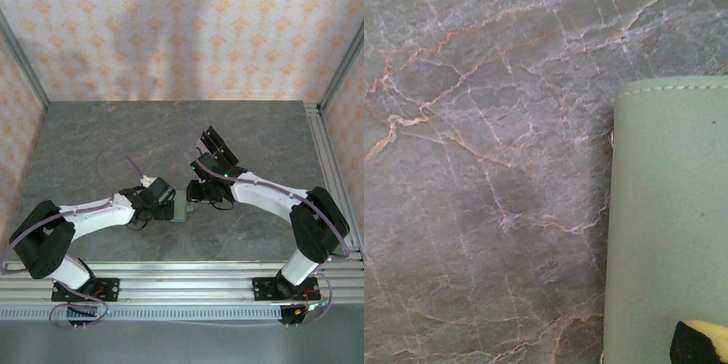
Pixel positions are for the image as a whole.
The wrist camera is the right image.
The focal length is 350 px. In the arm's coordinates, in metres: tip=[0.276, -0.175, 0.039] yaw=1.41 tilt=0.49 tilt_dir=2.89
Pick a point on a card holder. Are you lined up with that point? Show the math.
Card holder: pixel (695, 237)
Spot straight below the gripper: (499, 311)
Gap right in the picture ~ 0.057 m
Gap up in the picture ~ 0.026 m
Picture right, in the arm's axes = (cos(yaw), sin(yaw)) = (cos(1.41), sin(1.41)) = (0.160, 0.987)
Picture up, in the arm's axes = (-sin(yaw), cos(yaw)) = (-0.987, 0.160)
Move = gap right * picture right + gap up * picture up = 0.057 * (0.160, 0.987) + 0.026 * (-0.987, 0.160) = (-0.017, 0.060) m
New position = tip + move = (0.276, -0.175) + (-0.017, 0.060) = (0.259, -0.115) m
Distance to move = sqrt((-0.017)**2 + 0.060**2) = 0.062 m
Lined up (within 0.02 m)? 0.062 >= 0.02, so no
